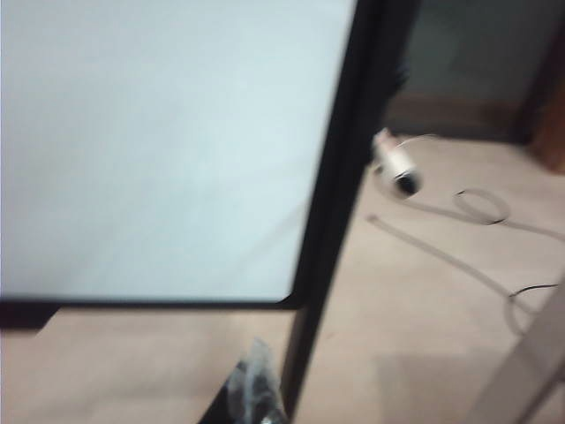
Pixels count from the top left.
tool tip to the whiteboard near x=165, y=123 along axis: 21 cm.
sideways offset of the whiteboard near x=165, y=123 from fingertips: 8 cm to the left.
